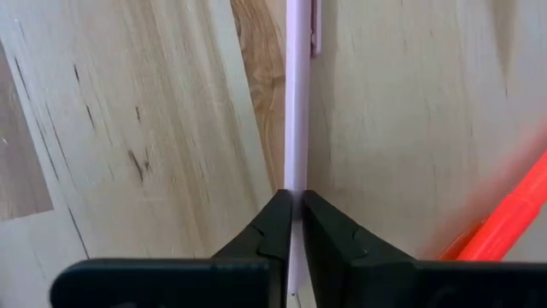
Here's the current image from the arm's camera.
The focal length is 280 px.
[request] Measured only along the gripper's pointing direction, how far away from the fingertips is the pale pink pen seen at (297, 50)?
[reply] 1.6 cm more.
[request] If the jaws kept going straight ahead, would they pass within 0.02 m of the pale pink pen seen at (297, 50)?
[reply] nope
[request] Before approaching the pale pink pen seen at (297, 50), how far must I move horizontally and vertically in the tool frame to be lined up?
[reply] Move the gripper 0.2 cm to the left and 5.7 cm up.
